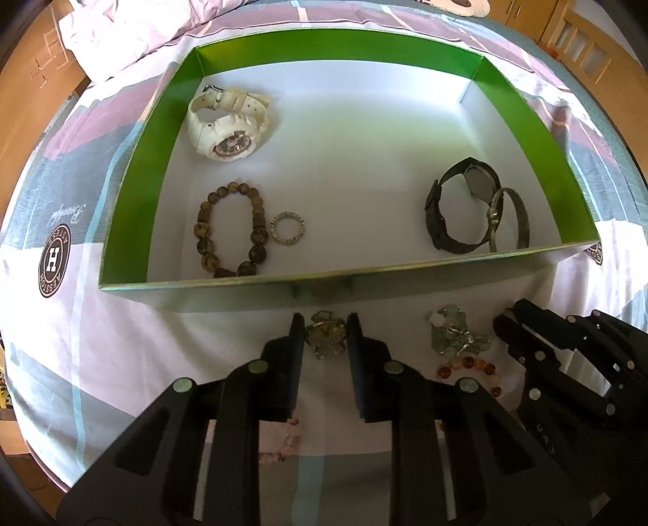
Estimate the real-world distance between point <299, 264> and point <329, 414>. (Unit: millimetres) distance from point <299, 264> to point <329, 414> is roughly 91 millimetres
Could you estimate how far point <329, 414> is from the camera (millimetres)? Looking through the camera, point <329, 414> is about 122 millimetres away.
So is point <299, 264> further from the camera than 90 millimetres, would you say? Yes.
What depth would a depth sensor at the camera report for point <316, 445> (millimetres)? Judging by eye, point <316, 445> is 115 millimetres from the camera.
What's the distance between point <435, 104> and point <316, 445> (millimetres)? The Euclidean distance from point <435, 104> to point <316, 445> measures 310 millimetres.
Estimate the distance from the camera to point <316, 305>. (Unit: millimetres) The range from the camera to point <316, 305> is 138 millimetres.
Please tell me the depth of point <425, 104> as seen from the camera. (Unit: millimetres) Point <425, 104> sits 206 millimetres from the camera.
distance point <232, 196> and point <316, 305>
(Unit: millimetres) The vector from point <232, 196> to point <316, 305> has a length of 96 millimetres.
